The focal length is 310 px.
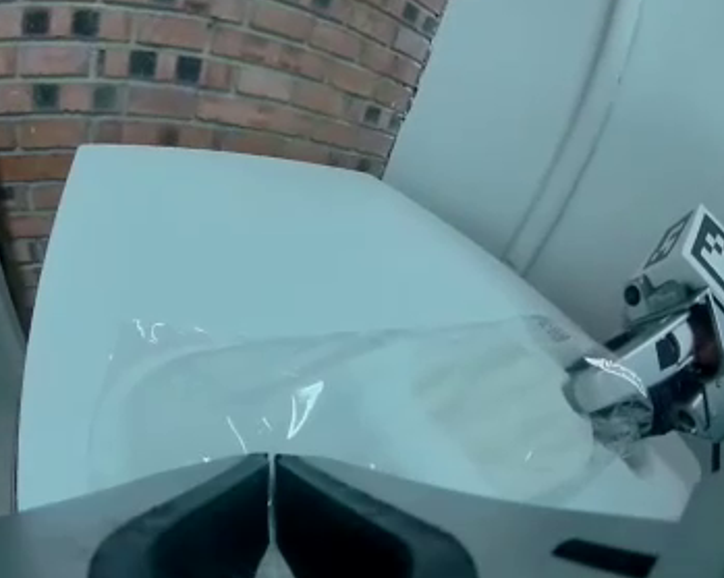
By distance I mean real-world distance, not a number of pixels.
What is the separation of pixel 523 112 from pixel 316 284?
1.819 feet

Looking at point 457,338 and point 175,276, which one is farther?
point 457,338

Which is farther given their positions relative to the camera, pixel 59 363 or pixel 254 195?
pixel 254 195

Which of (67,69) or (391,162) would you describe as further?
(391,162)

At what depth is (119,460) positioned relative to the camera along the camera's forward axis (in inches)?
3.32

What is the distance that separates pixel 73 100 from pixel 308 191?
1.357 ft

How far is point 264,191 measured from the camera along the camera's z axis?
0.383 m

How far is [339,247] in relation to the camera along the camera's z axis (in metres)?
0.320

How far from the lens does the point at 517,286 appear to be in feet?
1.503

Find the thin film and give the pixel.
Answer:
[411, 402]

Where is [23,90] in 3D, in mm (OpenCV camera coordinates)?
(-480, -329, 253)

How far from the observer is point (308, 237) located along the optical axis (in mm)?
313

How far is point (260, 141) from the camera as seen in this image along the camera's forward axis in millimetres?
575

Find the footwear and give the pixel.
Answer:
(476, 407)

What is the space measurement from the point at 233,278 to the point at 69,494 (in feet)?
0.542

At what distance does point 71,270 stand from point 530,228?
0.643 m

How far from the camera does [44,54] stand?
9.81 inches

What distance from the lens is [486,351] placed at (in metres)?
0.266

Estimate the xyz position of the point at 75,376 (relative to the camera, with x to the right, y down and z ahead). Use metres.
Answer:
(-0.125, 0.039, 0.098)
